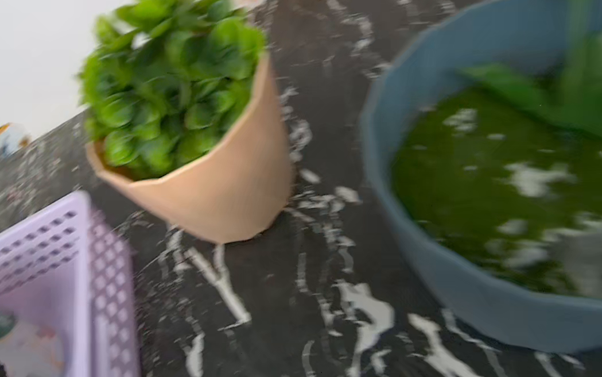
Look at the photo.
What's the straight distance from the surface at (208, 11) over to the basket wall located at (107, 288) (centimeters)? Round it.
20
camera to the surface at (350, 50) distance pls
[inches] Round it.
15
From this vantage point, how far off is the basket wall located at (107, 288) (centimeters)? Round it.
28
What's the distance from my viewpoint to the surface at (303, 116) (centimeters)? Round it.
37
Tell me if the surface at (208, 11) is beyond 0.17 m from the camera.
Yes
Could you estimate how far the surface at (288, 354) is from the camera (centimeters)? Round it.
27
